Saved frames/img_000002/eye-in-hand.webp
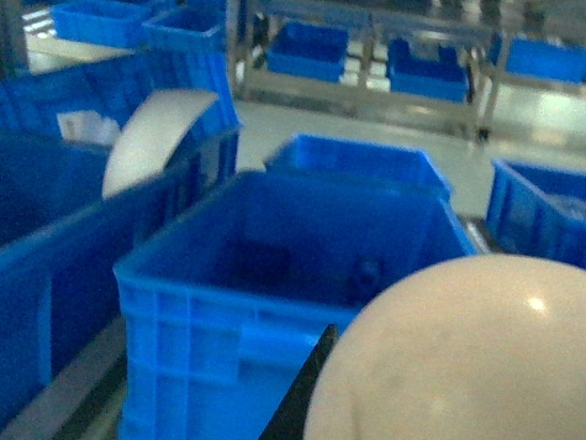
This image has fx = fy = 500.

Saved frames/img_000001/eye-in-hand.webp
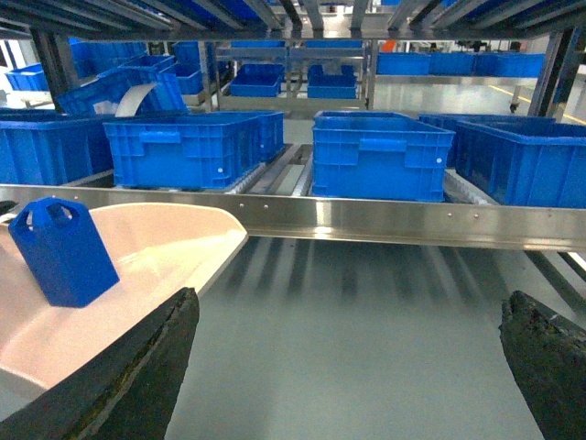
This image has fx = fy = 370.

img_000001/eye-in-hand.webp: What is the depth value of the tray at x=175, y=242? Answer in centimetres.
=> Its depth is about 40.3 cm.
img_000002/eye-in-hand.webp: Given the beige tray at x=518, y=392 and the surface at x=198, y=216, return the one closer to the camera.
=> The beige tray at x=518, y=392 is closer to the camera.
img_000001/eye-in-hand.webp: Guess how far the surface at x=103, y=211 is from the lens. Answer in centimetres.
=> The surface at x=103, y=211 sits about 38.0 cm away.
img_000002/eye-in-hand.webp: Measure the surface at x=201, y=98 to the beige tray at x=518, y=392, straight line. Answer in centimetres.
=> Approximately 77.5 cm.
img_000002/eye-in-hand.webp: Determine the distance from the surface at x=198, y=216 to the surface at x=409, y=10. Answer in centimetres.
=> Around 61.6 cm, point to point.
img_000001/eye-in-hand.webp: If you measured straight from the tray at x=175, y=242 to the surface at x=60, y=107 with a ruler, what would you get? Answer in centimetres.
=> Around 138.7 cm.
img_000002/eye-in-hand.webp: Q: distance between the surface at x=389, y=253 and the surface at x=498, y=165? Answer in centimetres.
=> It's about 45.3 cm.
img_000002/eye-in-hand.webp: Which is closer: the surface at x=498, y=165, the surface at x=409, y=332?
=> The surface at x=409, y=332 is closest.
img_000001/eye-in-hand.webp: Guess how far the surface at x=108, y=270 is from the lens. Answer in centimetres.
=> Maybe 34.1 cm.
